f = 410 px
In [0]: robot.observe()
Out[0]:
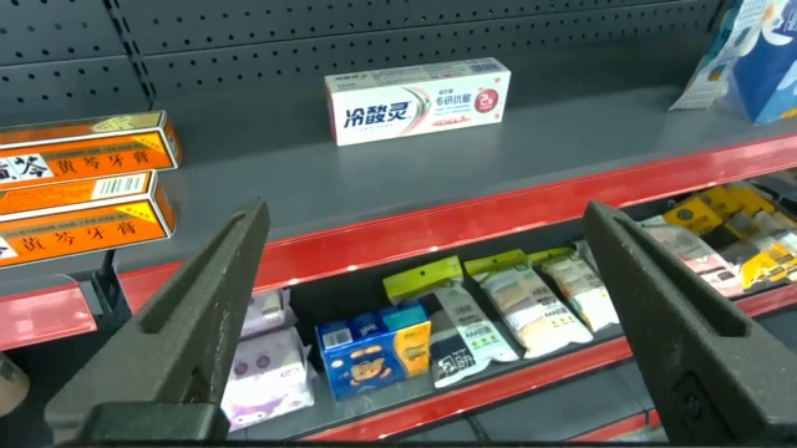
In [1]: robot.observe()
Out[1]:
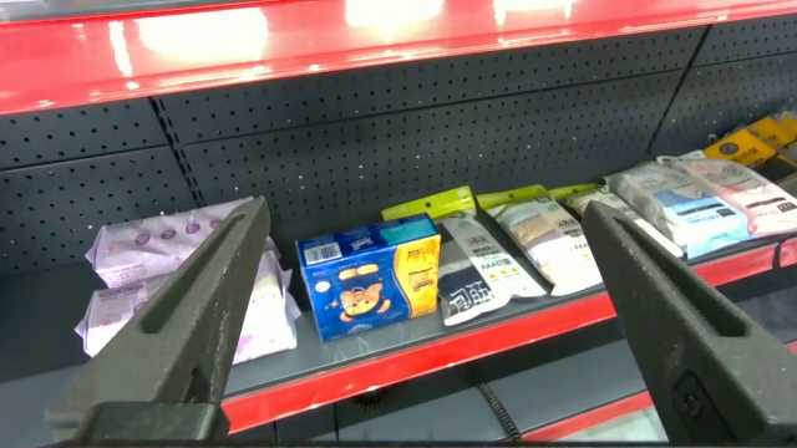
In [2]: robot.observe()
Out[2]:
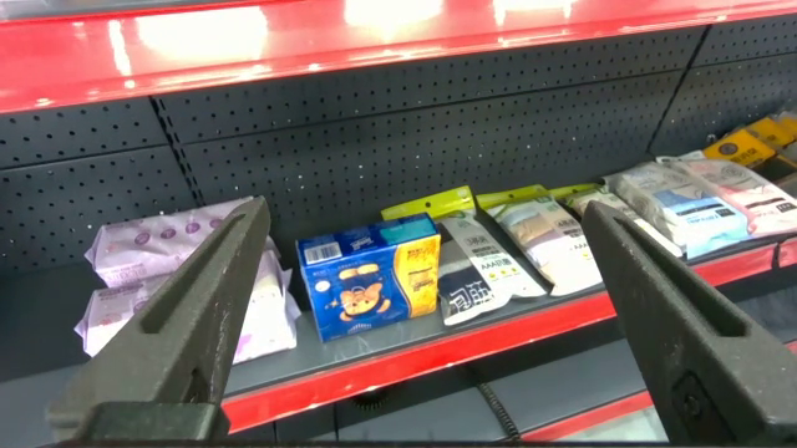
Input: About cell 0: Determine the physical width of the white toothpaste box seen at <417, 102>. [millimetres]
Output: 70 mm
